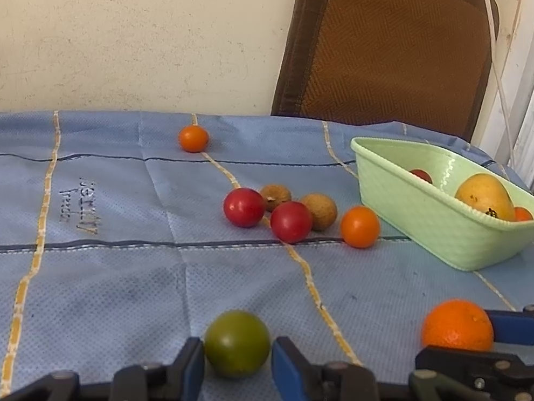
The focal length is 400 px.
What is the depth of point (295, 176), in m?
0.395
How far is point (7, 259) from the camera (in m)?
0.202
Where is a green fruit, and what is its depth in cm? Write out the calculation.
Position in the image: (238, 337)
Edge pixels: (219, 316), (256, 372)
Apparent span = √((256 - 219)² + (372 - 316)²) = 67 px
Real span ≈ 2.6 cm
Distance from the camera = focal length × real span / apparent span = 400 × 2.6 / 67 = 15.5 cm
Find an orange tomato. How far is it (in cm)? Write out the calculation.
Position in the image: (361, 227)
Edge pixels: (360, 205), (360, 247)
Apparent span = 247 - 205 = 42 px
Real span ≈ 3.0 cm
Distance from the camera = focal length × real span / apparent span = 400 × 3.0 / 42 = 28.6 cm
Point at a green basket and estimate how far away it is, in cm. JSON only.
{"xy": [469, 239], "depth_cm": 26.0}
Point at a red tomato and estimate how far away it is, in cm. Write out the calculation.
Position in the image: (241, 205)
Edge pixels: (223, 207), (264, 207)
Apparent span = 264 - 223 = 41 px
Real span ≈ 2.8 cm
Distance from the camera = focal length × real span / apparent span = 400 × 2.8 / 41 = 27.3 cm
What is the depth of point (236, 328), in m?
0.151
